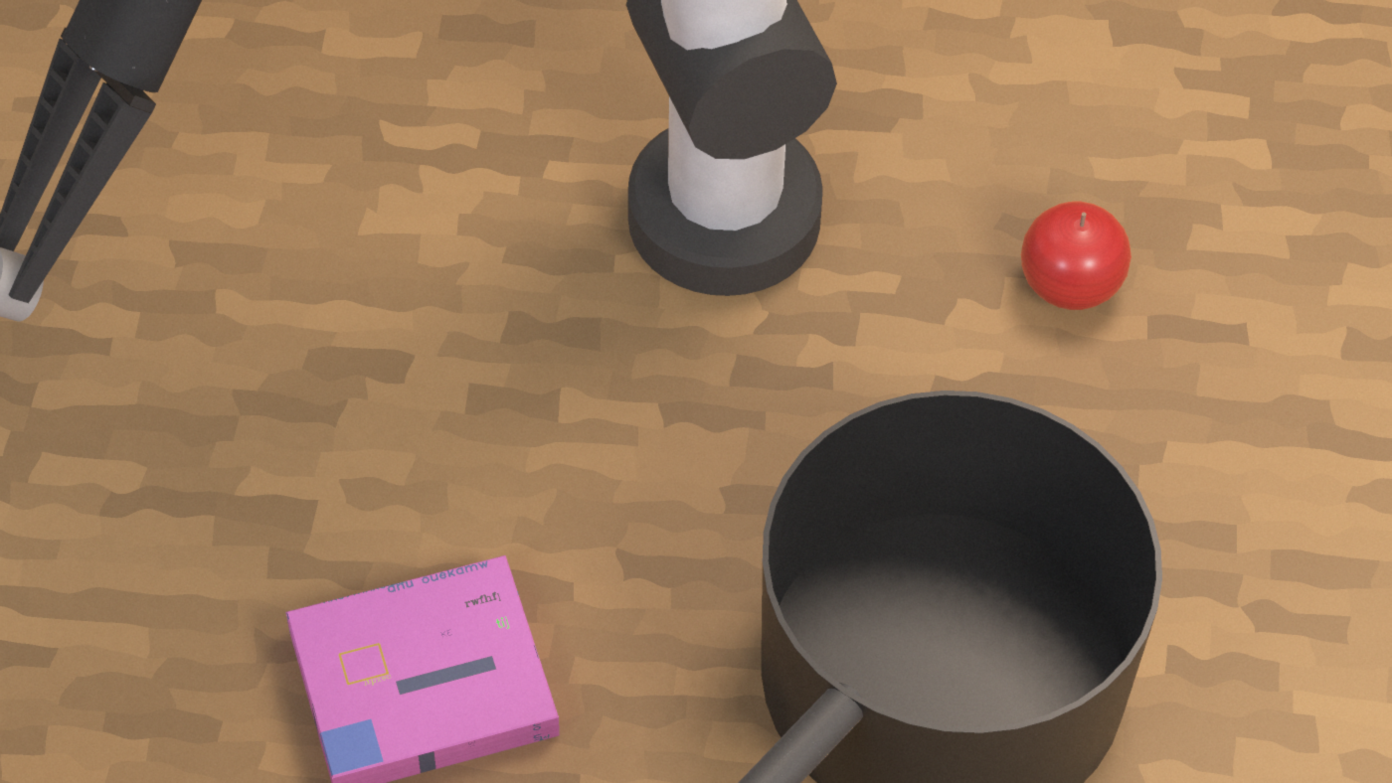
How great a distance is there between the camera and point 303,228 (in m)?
1.810

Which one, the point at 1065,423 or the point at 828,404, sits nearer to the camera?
the point at 1065,423

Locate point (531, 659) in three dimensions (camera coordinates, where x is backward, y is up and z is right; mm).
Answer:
(-1626, -140, -86)

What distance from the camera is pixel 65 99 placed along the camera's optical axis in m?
1.602

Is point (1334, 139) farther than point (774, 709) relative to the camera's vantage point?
Yes

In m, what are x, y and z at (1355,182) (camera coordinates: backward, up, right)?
(-1.840, 0.124, 0.390)

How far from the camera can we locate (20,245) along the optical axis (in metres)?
1.800

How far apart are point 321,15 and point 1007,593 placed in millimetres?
569

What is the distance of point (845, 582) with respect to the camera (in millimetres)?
1675

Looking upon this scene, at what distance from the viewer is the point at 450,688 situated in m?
1.616

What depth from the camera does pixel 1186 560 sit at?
5.547ft

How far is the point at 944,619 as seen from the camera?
166.3cm

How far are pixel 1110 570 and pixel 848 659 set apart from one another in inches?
5.73

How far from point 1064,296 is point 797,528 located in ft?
0.756

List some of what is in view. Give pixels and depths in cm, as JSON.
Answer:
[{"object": "box", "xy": [423, 674], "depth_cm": 162.0}]

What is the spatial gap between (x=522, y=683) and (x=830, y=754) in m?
0.167

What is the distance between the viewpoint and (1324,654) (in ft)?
5.443

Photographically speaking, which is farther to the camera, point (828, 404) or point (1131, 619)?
point (828, 404)
